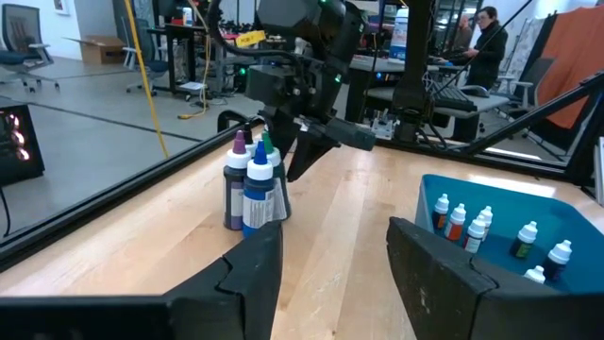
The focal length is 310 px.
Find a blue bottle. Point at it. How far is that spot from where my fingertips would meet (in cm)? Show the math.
Where the fingertips would meet: pixel (332, 226), depth ≈ 11.0 cm
Blue bottle: pixel (259, 183), depth ≈ 32.2 cm
Ahead = object depth − fingertip depth = 32.2 − 11.0 = 21.2 cm
Right of the fingertips ≈ -5.8 cm
Down from the fingertips ≈ -0.8 cm
Distance = √(ahead² + right² + down²) = √(21.2² + (-5.8)² + (-0.8)²) = 22.0 cm
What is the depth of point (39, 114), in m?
2.884
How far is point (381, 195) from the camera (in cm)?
49.5
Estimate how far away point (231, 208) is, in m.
0.356
